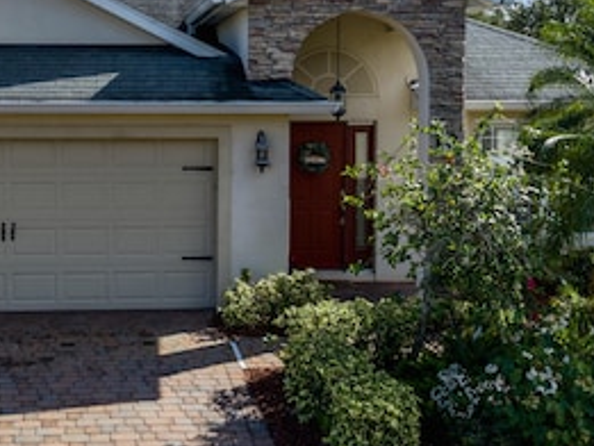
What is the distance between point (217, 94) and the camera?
10960 millimetres

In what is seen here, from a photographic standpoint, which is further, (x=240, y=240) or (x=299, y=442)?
(x=240, y=240)

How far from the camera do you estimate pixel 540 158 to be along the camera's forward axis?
8456 mm

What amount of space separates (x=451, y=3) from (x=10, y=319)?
7.31 metres

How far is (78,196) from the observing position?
448 inches

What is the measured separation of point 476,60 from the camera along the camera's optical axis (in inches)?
603

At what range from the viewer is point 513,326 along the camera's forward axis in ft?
24.4

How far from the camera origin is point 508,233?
7.18 metres

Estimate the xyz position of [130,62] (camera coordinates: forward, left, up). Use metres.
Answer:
(11.50, 2.25, 2.17)

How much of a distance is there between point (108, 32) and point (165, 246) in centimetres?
313

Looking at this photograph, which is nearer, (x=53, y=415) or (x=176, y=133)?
(x=53, y=415)

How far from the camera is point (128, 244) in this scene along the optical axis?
11.6 metres

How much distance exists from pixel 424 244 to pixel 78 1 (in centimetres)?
679

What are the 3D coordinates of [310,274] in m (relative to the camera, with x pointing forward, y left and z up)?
(11.18, -0.15, -0.64)

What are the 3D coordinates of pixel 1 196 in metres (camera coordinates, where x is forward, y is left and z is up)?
(11.15, 3.91, 0.34)

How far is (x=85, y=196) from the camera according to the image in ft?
37.4

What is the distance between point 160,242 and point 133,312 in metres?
1.01

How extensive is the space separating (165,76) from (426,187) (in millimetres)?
4843

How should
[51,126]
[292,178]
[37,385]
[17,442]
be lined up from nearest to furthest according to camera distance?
[17,442] < [37,385] < [51,126] < [292,178]

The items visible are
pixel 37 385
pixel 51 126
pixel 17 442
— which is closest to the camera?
pixel 17 442

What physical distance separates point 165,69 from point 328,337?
4.94m

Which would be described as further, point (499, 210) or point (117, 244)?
point (117, 244)

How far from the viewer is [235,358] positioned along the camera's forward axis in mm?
9656
